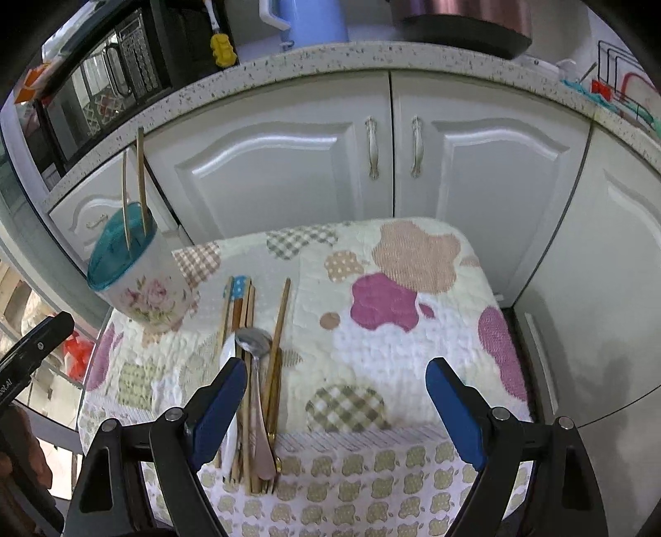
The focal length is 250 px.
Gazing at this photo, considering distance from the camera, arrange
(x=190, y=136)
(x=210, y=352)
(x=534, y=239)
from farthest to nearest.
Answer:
(x=534, y=239)
(x=190, y=136)
(x=210, y=352)

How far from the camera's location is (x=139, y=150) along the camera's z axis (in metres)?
0.196

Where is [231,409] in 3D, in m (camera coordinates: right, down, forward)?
(-0.041, 0.047, 0.090)

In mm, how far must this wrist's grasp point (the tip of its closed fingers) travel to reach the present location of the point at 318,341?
126

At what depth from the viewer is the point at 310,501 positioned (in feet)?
0.519

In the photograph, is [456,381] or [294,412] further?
[294,412]

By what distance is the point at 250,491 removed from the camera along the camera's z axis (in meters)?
0.164

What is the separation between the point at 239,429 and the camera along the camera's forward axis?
8.03 inches

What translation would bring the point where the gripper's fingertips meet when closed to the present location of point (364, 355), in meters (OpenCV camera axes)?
(0.028, 0.023, 0.108)

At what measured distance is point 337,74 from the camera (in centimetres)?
25.4

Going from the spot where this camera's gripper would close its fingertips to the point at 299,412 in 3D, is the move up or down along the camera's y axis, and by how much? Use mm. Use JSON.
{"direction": "down", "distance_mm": 71}

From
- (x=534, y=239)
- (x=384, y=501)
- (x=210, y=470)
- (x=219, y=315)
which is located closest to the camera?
(x=384, y=501)

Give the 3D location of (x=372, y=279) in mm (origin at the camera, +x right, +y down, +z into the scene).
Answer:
(46, -16, 292)

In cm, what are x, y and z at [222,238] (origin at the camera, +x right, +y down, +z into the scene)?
(-23.7, -11.8, 50.5)

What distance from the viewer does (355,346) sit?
244 millimetres

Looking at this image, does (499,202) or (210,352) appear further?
(499,202)

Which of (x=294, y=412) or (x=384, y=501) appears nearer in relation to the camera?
(x=384, y=501)

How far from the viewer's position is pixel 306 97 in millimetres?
283

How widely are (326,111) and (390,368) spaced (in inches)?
13.76

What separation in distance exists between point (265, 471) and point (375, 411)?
4.38 inches

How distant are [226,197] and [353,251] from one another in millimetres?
277

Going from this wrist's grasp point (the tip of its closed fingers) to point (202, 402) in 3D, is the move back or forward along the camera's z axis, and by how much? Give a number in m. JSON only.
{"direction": "back", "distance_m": 0.053}

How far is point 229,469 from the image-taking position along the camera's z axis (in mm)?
179

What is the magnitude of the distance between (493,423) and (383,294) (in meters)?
0.218

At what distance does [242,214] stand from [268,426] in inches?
15.38

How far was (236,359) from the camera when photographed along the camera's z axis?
0.356 ft

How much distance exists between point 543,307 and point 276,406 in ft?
2.390
